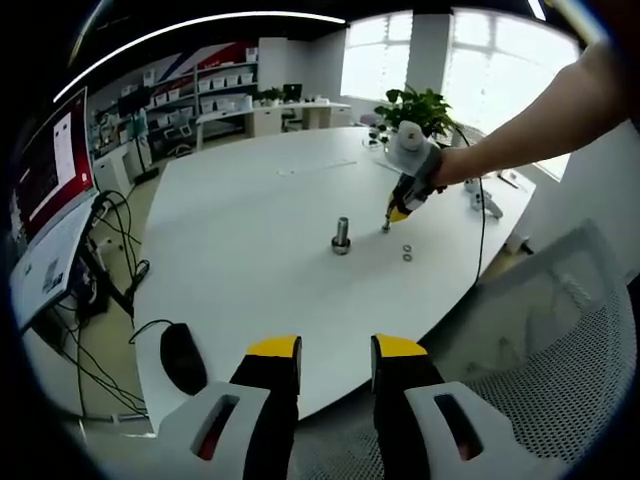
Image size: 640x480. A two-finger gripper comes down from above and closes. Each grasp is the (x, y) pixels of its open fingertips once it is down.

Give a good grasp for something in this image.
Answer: [[328, 228], [356, 239]]

